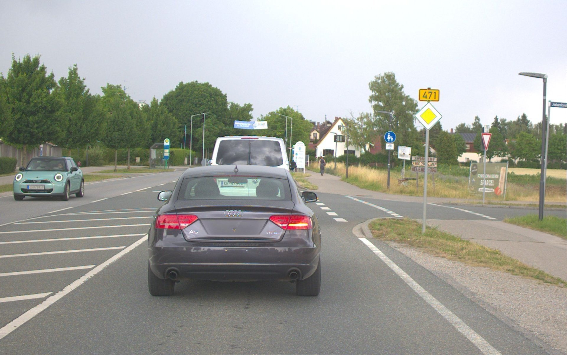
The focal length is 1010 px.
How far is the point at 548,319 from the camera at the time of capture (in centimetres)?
1024

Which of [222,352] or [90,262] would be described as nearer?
[222,352]

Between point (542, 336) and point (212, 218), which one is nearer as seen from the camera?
point (542, 336)

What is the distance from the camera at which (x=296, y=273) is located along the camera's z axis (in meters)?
9.71

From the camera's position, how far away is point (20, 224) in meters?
21.5

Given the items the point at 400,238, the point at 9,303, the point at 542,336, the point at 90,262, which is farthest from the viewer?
the point at 400,238

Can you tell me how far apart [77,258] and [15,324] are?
5.90 m

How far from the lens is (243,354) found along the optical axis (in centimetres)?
773

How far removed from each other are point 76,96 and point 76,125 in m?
11.1

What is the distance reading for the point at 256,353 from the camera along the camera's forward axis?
309 inches

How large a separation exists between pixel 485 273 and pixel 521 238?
8.96 meters

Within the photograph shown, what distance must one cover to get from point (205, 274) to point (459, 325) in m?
2.44

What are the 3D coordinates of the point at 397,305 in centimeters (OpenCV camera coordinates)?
(119, 134, 1038)

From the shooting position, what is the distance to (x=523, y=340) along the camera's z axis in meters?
8.46

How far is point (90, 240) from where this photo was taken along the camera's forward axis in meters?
18.0

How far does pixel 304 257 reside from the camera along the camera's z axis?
967 cm

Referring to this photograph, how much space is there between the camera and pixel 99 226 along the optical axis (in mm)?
21401

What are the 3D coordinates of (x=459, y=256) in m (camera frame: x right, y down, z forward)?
(2.85, 1.30, 16.20)

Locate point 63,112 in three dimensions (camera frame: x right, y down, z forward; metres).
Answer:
(-12.16, -3.39, 56.29)

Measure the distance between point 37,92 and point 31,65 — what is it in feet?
5.91

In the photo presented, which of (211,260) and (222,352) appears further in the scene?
(211,260)

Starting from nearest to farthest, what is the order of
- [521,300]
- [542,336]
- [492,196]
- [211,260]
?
1. [542,336]
2. [211,260]
3. [521,300]
4. [492,196]

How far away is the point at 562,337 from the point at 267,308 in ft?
9.17
